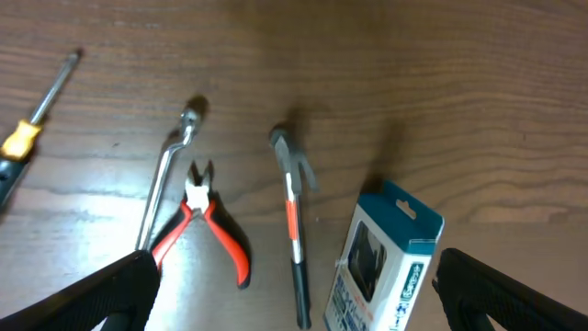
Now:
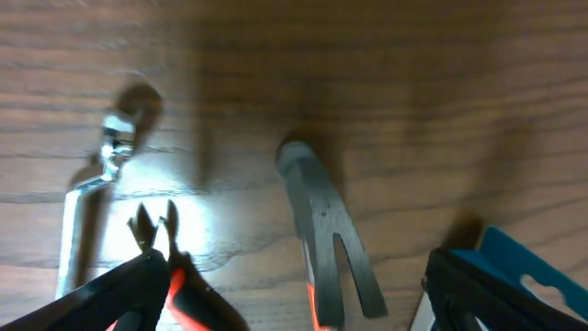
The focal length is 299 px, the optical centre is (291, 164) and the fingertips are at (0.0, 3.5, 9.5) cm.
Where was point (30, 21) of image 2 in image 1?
[149, 64]
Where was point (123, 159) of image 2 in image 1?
[194, 134]
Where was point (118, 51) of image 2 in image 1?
[190, 79]
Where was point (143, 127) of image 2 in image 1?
[202, 119]
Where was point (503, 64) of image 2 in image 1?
[390, 90]
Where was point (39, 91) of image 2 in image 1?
[147, 99]
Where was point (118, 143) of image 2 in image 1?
[192, 126]
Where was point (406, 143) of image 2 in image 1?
[337, 131]
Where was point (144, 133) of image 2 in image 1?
[202, 122]
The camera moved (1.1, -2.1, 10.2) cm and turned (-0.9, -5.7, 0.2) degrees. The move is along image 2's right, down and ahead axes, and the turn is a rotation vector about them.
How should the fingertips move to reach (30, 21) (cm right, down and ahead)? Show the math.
In image 1: (149, 64)
Lens distortion: small
Without the rotation = (149, 64) rotated by (0.9, 5.7, -0.2) degrees = (183, 63)
Disparity in x = 183 - 30 = 153 px
Pixels from centre = 183 - 291 = -108 px
Depth = (focal length × move right - pixels from centre × move ahead) / disparity = (299 × 1.1 - (-108) × 10.2) / 153 = (328.9 - (-1101.6)) / 153 = 1430.5 / 153 = 9.3 cm
Right of the camera = (x - centre x) × depth / focal length = (30 - 291) × 9.3 / 299 = -8.1 cm
Down from the camera = (y - centre y) × depth / focal length = (21 - 164) × 9.3 / 299 = -4.4 cm
From the fingertips = (right, down, depth) - fingertips = (-8.1, -4.4, 9.3) - (0.0, 3.5, 9.5) = (-8.1, -7.9, -0.2) cm
Between the fingers? no
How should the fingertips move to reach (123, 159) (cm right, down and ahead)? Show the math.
In image 1: (194, 134)
Lens distortion: small
Without the rotation = (194, 134) rotated by (0.9, 5.7, -0.2) degrees = (226, 130)
Disparity in x = 226 - 123 = 103 px
Pixels from centre = 226 - 291 = -65 px
Depth = (focal length × move right - pixels from centre × move ahead) / disparity = (299 × 1.1 - (-65) × 10.2) / 103 = (328.9 - (-663)) / 103 = 991.9 / 103 = 9.6 cm
Right of the camera = (x - centre x) × depth / focal length = (123 - 291) × 9.6 / 299 = -5.4 cm
Down from the camera = (y - centre y) × depth / focal length = (159 - 164) × 9.6 / 299 = -0.2 cm
From the fingertips = (right, down, depth) - fingertips = (-5.4, -0.2, 9.6) - (0.0, 3.5, 9.5) = (-5.4, -3.7, 0.1) cm
Between the fingers? no
